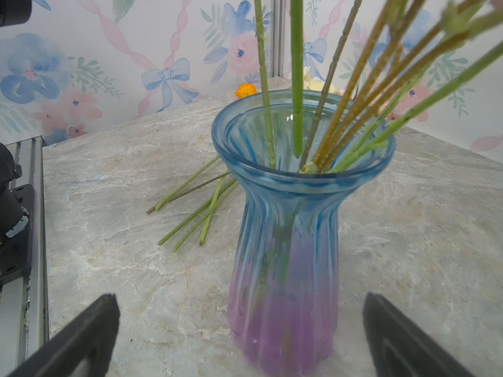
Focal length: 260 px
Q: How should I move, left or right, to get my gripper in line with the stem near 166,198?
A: left
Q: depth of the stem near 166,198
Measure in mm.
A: 433
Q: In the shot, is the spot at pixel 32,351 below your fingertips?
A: yes
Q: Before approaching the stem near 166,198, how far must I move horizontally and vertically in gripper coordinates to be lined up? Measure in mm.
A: left by 119, then down by 160
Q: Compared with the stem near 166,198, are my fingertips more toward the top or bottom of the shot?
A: bottom
